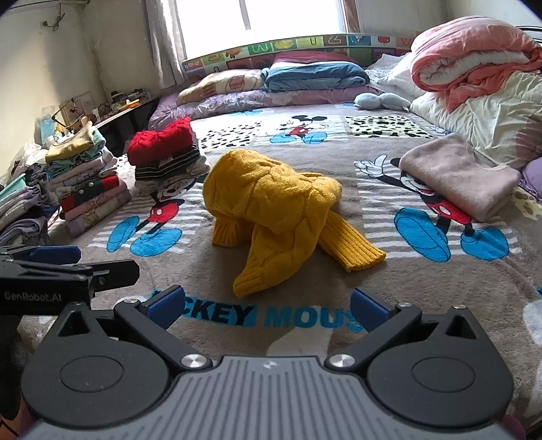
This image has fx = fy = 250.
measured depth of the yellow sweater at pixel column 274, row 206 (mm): 295
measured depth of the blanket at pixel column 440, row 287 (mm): 266
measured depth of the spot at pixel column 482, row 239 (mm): 300
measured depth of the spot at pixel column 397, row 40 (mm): 1193
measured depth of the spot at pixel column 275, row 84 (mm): 1206
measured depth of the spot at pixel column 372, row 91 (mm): 1075
